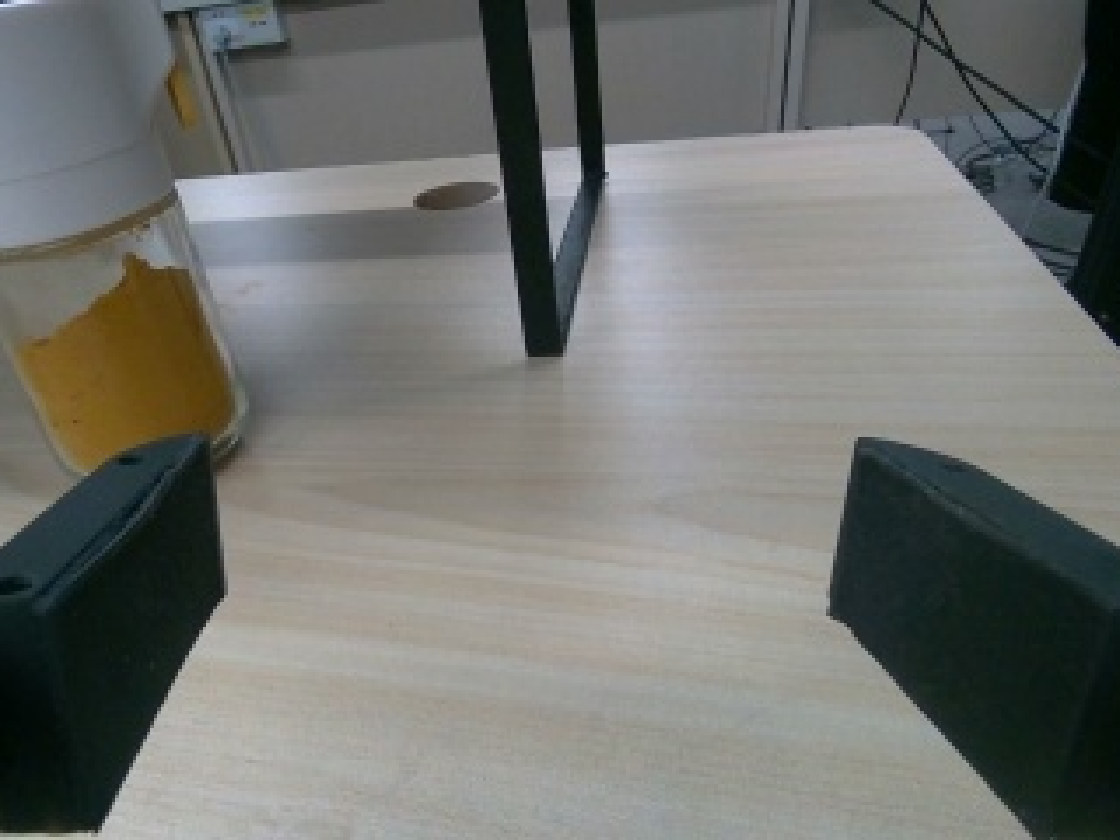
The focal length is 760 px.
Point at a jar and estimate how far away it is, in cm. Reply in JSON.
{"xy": [96, 309], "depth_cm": 23.8}
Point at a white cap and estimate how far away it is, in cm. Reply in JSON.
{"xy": [5, 92], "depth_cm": 20.0}
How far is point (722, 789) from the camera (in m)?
0.159
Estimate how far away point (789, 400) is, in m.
0.269
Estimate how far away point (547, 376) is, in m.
0.306
